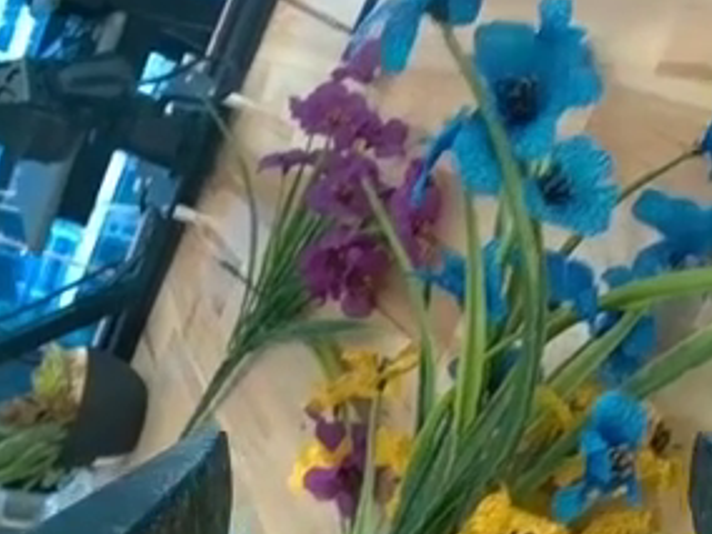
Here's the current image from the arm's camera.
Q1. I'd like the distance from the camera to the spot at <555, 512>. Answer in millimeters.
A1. Maybe 197 mm.

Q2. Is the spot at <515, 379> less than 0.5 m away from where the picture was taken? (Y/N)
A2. Y.

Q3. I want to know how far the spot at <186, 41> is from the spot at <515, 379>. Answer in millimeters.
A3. Somewhere around 1124 mm.

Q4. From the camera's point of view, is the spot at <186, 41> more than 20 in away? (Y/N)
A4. Y.

